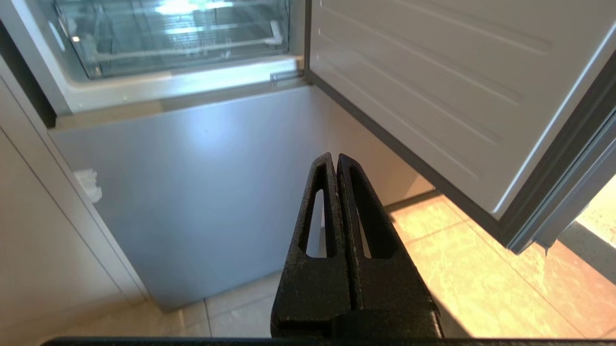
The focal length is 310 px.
Question: Tell me how far into the scene point (259,66) sits, measured from the camera. In centimetres, please. Round it. Leave out the unit.
Answer: 76

Question: Of point (200,127) and point (99,251), which is a longer way from the camera?
Answer: point (99,251)

Question: Which one is less deep in the scene, point (243,94) or point (245,251)?
Answer: point (243,94)

Question: Estimate the distance from the camera to point (172,171). In centimetres, please. Round it. Leave out the unit.
Answer: 75

Question: Looking at this photo, what's the depth of point (542,39) in centimetres? Round it. Leave out the unit.
Answer: 29

